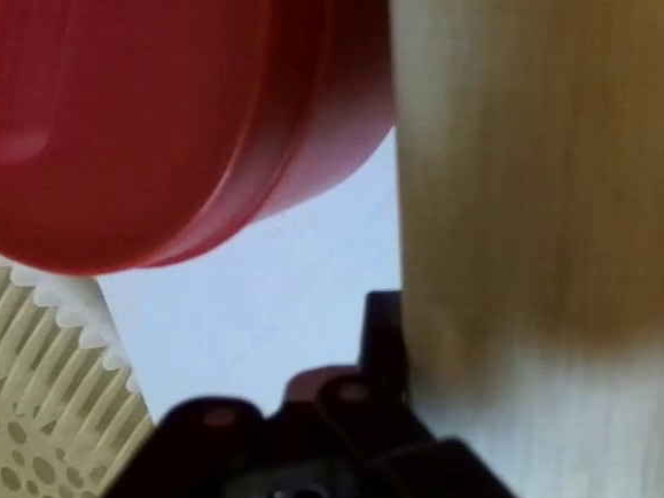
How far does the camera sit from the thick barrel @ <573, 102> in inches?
4.2
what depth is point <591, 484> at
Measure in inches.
5.0
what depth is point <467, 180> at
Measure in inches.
4.6
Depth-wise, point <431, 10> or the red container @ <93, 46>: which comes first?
point <431, 10>
